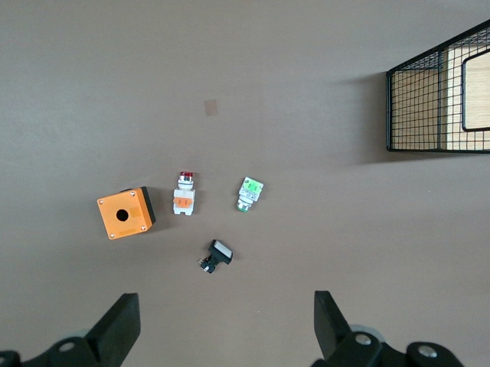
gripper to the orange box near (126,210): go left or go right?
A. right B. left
B
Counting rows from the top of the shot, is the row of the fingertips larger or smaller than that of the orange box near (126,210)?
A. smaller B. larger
B
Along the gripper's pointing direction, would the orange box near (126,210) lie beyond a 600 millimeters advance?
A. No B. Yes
A
